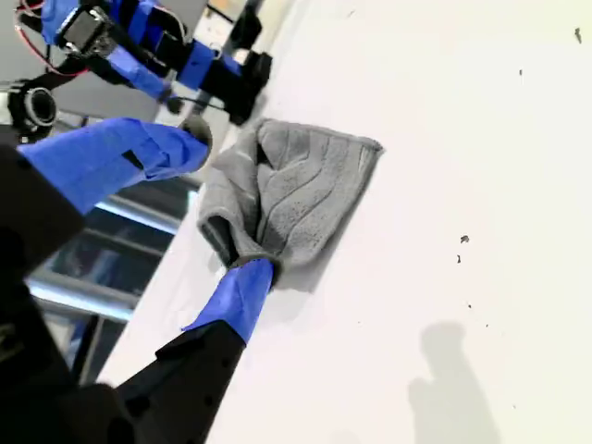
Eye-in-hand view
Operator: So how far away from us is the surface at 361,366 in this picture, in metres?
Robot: Approximately 0.184 m.
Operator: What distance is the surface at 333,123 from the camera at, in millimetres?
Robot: It's about 296 mm away.
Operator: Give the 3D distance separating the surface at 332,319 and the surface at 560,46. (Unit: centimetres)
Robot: Looks like 15.1 cm.
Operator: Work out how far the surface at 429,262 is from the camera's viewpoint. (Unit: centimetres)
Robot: Depth: 17.2 cm.
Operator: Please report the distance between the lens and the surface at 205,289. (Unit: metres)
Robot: Approximately 0.421 m.
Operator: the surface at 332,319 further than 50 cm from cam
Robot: no
